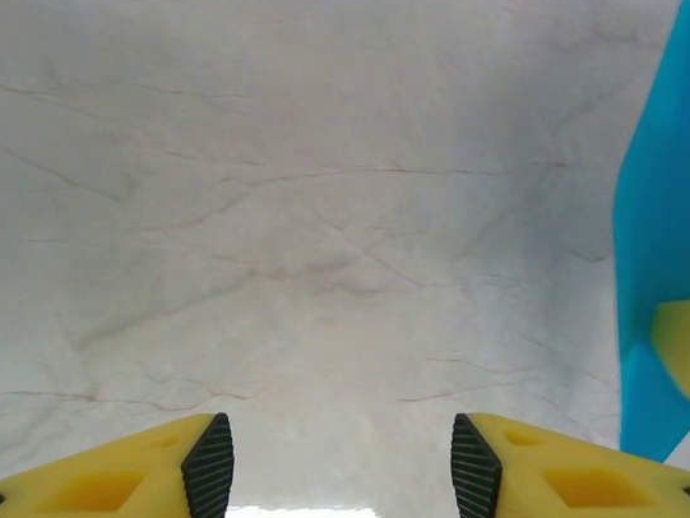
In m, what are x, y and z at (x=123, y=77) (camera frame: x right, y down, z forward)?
(-0.079, -0.064, 0.174)

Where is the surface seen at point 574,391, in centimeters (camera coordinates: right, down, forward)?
(11.7, 6.7, 25.6)

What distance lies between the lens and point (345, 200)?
20.7 cm

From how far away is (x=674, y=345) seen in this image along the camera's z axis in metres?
0.174

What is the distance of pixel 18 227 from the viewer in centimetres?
15.9

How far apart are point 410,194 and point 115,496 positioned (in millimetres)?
173

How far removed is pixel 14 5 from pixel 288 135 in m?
0.101

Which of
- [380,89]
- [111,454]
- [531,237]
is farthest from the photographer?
[531,237]

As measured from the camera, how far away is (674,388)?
0.188 metres

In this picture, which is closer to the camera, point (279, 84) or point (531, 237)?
point (279, 84)

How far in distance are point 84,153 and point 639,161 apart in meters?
0.196

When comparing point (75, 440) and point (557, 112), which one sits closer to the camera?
point (75, 440)

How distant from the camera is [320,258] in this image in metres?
0.202

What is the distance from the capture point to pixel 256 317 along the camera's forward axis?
0.625ft

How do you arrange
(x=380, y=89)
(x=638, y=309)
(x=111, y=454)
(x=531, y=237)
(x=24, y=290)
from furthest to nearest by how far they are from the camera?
(x=531, y=237) > (x=380, y=89) > (x=638, y=309) > (x=24, y=290) > (x=111, y=454)

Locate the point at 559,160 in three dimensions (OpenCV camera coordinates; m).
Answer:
(0.110, -0.051, 0.258)

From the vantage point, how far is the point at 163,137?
17.9 centimetres

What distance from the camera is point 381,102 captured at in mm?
216

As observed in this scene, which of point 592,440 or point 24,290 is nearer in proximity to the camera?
point 24,290

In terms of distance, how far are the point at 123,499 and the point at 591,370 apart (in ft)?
0.820

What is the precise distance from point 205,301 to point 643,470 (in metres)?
0.147

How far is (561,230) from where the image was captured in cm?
25.6

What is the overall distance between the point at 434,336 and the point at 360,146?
0.089 m
